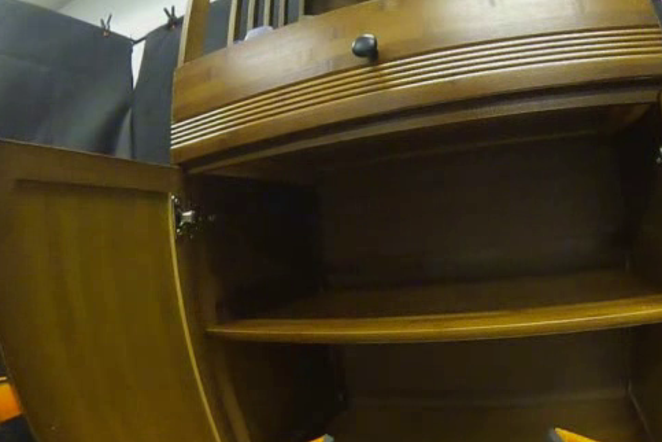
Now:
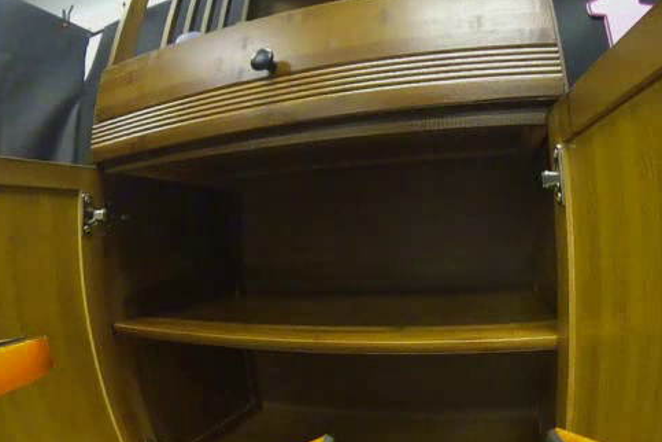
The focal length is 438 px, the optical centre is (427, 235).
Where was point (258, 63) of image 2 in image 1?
[359, 51]
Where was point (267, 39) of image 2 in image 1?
[353, 29]
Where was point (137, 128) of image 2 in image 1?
[222, 125]
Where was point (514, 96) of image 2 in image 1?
[620, 76]
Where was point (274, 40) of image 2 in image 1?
[360, 30]
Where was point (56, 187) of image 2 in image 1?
[144, 188]
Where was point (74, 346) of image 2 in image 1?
[175, 353]
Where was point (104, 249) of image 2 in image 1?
[194, 252]
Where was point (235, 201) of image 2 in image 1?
[314, 197]
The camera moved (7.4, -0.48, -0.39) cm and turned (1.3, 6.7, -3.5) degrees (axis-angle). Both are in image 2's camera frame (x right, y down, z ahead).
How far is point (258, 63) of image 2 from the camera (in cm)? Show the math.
In image 1: (359, 51)
Lens distortion: too large to triangulate
Estimated depth ≈ 40.0 cm
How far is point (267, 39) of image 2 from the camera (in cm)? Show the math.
In image 1: (353, 29)
Lens distortion: too large to triangulate
Estimated depth ≈ 42.6 cm
